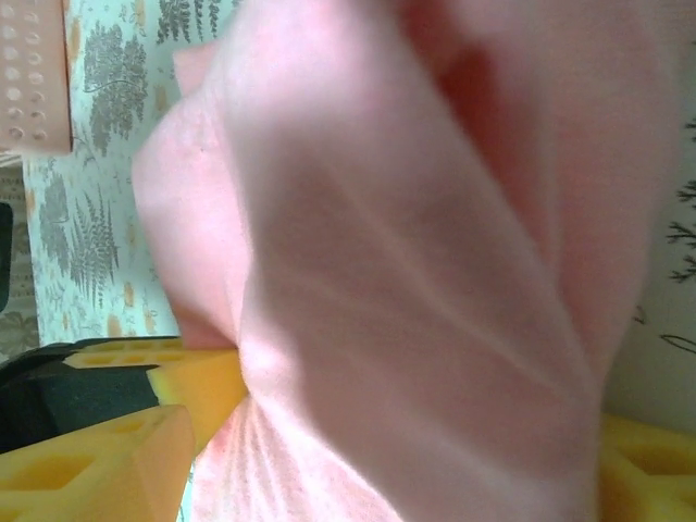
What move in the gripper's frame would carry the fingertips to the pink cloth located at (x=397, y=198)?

Right 0.9 cm / up 4.5 cm / forward 2.0 cm

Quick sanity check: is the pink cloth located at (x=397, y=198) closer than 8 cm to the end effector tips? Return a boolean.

True

